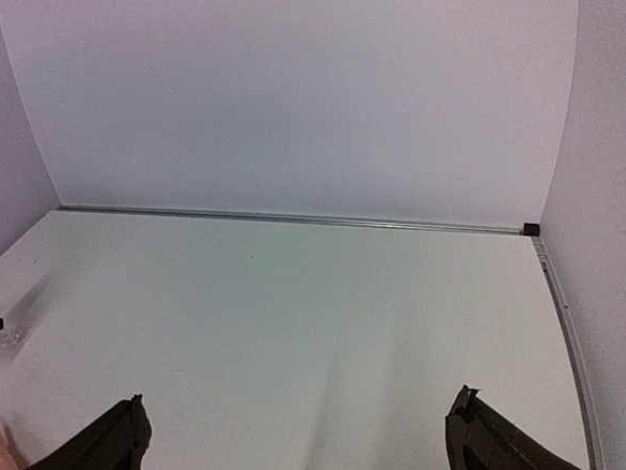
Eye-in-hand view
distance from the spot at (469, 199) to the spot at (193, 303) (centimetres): 48.5
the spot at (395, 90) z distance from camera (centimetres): 53.3
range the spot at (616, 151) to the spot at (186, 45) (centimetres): 66.6
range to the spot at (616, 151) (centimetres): 34.8
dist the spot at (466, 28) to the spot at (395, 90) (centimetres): 14.9
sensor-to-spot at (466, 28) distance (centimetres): 44.9
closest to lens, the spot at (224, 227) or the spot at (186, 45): spot at (186, 45)
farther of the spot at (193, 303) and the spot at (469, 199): spot at (469, 199)
